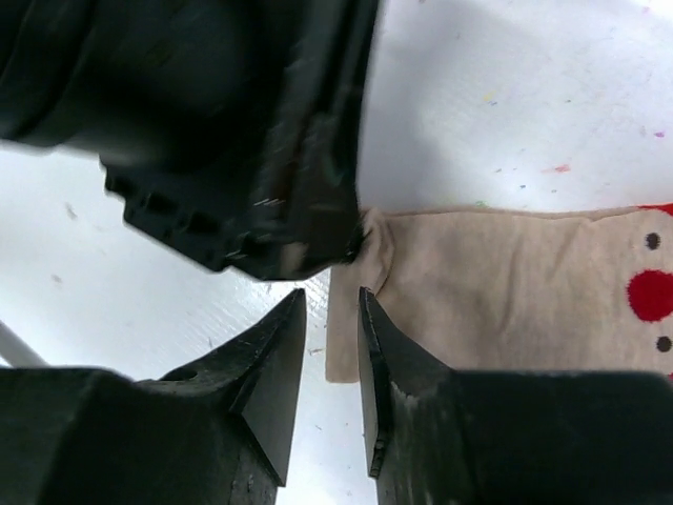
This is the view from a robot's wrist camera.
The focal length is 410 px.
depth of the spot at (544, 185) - 18.7 cm.
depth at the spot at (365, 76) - 12.8 cm.
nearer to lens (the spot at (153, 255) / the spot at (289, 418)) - The spot at (289, 418).
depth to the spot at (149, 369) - 22.7 cm.
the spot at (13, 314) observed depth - 24.7 cm.
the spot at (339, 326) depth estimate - 19.8 cm.
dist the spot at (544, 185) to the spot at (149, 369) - 22.4 cm.
